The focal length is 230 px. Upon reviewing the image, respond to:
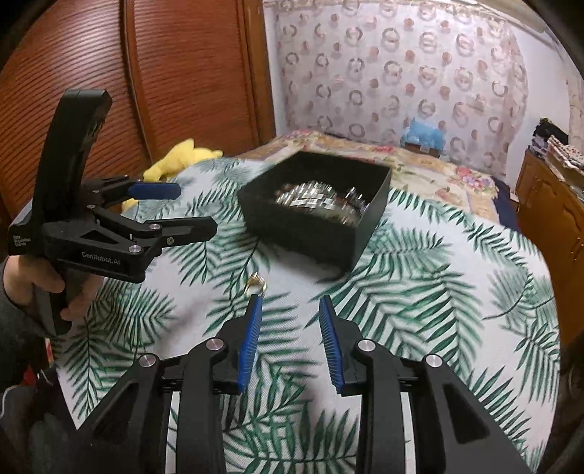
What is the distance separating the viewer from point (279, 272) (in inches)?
8.30

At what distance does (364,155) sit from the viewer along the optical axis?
45.96 inches

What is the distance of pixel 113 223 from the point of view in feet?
0.347

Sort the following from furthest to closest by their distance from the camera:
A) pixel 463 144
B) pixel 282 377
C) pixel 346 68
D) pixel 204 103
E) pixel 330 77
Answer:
pixel 330 77, pixel 346 68, pixel 463 144, pixel 204 103, pixel 282 377

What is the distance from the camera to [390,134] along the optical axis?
1.752 m

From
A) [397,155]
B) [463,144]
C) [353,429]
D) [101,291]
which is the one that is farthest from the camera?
[463,144]

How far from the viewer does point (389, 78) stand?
143.8 cm

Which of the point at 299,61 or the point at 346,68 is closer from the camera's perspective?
the point at 346,68

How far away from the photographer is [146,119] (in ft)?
2.353

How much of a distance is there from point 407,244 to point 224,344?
0.212m

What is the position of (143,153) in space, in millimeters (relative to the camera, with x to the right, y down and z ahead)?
(-657, -379, 798)

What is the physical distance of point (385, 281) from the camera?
0.623 ft

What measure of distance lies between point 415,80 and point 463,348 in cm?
204.6

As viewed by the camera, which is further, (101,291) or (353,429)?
(101,291)

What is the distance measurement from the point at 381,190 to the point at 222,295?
0.180m

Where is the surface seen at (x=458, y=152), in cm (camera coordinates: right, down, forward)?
(142.7, -74.7, 144.9)

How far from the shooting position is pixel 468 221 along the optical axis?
0.239 metres

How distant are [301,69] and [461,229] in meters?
2.224

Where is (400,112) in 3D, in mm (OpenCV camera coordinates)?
(940, -1094, 1580)

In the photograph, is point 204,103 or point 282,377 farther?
point 204,103

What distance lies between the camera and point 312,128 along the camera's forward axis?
2130 mm

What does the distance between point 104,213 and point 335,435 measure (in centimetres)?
20.5

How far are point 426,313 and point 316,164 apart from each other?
0.732 ft
